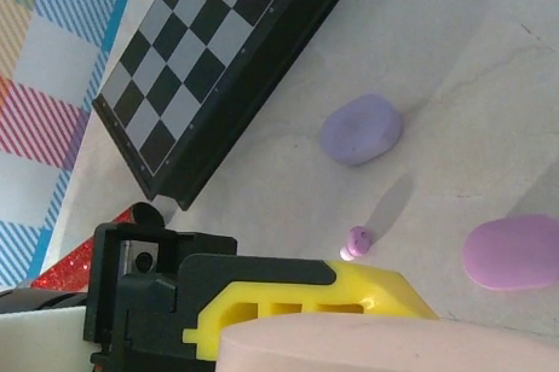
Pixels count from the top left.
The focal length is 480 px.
Q: Suppose the purple case at (518, 251) gets nudged to the right in the picture; would it end up more centred?
A: no
Q: Suppose two grippers wait at opposite side edges of the image. Which one, left or right, has the shorter reach to the purple case at (518, 251)?
A: right
